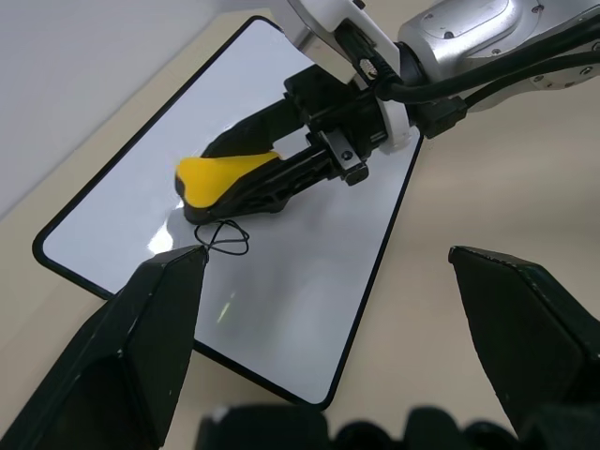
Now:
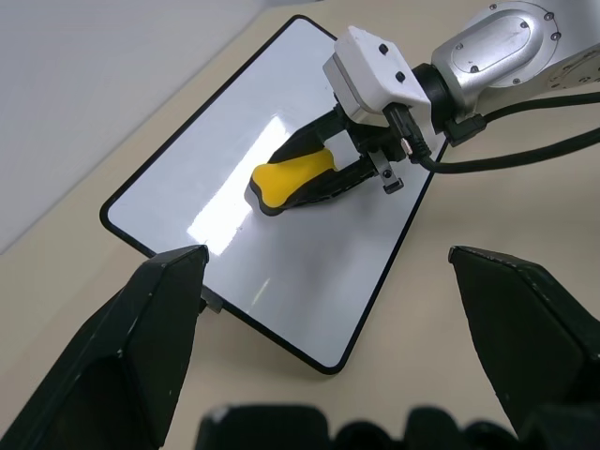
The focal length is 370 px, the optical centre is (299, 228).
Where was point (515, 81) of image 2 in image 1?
moved
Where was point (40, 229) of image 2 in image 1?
out of view
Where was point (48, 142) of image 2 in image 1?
out of view
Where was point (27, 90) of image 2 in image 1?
out of view
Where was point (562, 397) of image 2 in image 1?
on the gripper
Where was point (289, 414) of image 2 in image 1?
on the gripper
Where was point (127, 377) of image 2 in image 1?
on the gripper
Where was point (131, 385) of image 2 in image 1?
on the gripper
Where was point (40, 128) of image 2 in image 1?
out of view
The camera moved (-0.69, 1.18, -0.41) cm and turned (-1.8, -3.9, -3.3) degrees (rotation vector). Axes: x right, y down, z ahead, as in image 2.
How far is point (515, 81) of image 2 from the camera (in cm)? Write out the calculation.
Same point in image 1: it moved, so can't triangulate
Estimated depth ≈ 21.2 cm
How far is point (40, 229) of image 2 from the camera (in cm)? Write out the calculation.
Same point in image 1: out of view, so can't triangulate
Estimated depth ≈ 34.8 cm
